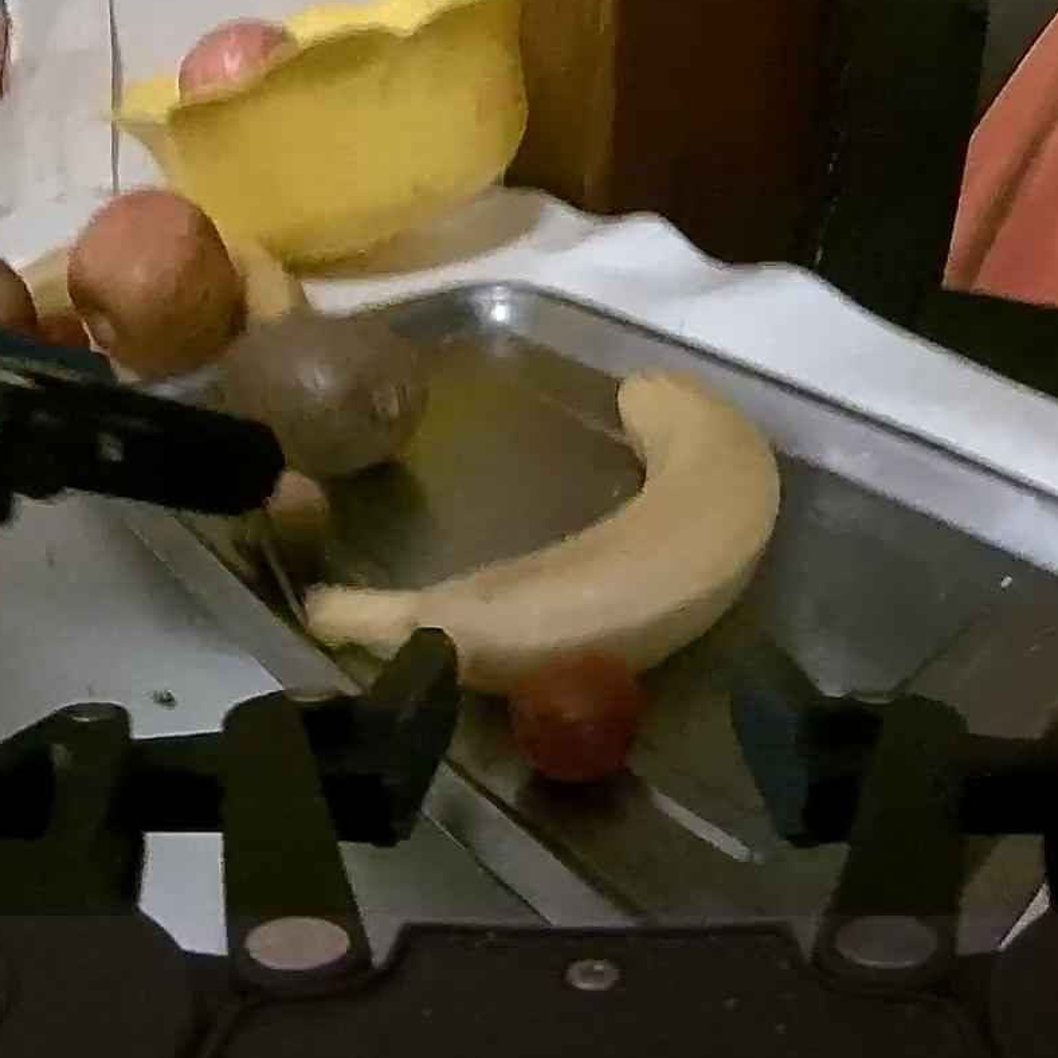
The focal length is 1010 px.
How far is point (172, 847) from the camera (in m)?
0.170
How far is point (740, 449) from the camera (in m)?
0.258
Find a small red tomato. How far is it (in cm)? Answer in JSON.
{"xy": [579, 714], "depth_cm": 17.9}
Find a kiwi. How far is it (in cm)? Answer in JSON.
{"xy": [340, 387], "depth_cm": 27.5}
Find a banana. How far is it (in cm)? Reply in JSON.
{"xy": [653, 575], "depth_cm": 20.9}
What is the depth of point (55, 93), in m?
0.439
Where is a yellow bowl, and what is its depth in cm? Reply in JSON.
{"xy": [392, 108], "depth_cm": 37.8}
